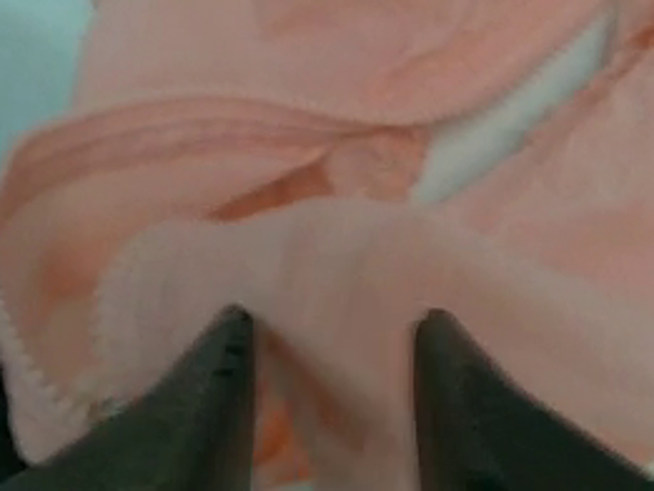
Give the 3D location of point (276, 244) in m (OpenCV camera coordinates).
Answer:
(-0.009, 0.000, 0.178)

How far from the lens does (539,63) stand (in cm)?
29.5

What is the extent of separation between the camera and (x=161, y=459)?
0.089 metres

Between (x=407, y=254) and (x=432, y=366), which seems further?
(x=407, y=254)

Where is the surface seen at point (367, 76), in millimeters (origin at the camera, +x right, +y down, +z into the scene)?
(12, -51, 295)

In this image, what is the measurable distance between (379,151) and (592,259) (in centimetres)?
7.1

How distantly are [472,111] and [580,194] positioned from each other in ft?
0.142

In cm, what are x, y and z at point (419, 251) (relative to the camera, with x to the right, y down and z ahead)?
(1.7, 0.1, 17.9)

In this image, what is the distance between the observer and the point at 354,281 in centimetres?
17.5

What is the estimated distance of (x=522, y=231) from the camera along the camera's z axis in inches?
10.92

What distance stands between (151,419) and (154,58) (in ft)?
0.687

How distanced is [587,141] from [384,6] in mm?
72

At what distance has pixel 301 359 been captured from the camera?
0.572ft

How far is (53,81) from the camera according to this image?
0.347 metres

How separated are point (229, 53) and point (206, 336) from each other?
0.590ft

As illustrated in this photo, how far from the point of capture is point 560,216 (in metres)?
0.276

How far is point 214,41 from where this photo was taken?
0.967 feet

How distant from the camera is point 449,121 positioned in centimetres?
30.1
